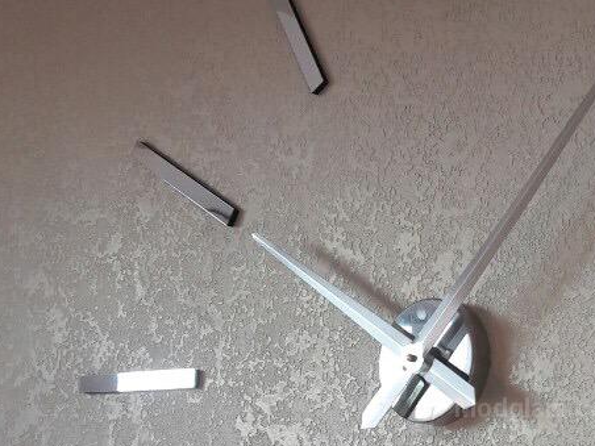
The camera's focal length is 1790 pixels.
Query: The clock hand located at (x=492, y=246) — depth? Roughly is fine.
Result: 5 feet
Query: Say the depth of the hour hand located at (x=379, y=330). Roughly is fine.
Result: 5 feet
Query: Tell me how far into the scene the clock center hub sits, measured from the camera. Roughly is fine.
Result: 5 feet
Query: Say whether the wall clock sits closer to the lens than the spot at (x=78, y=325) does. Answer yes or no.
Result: yes
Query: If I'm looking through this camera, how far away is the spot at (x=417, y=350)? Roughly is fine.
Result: 5 feet
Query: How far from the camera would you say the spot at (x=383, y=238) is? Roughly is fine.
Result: 5 feet
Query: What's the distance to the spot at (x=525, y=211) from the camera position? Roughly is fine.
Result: 5 feet
